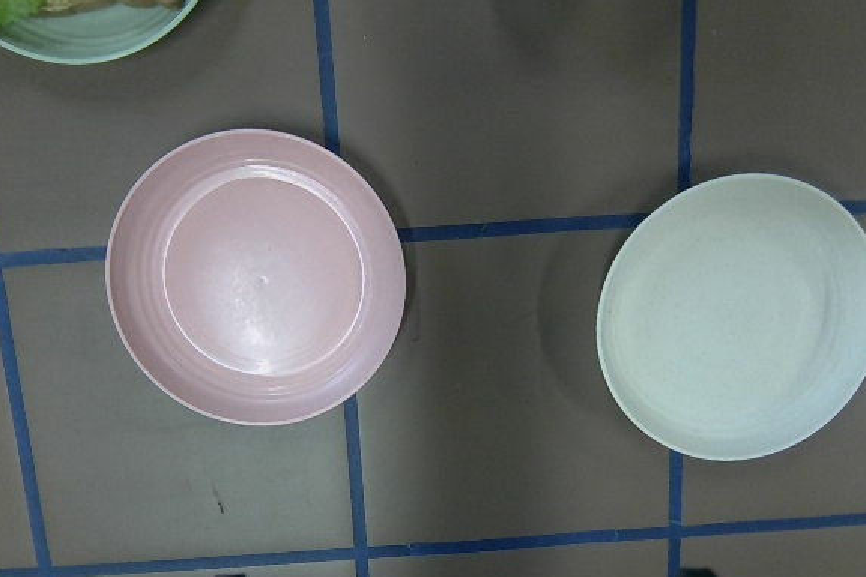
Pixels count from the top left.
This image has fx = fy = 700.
Query: Suppose the cream plate at (x=737, y=317) gets bumped rightward in the photo. Does that move it toward the centre?
a. yes
b. no
Result: b
Query: If this photo were cropped to just its right half, would most of the cream plate at (x=737, y=317) survive the crop?
a. no
b. yes
Result: b
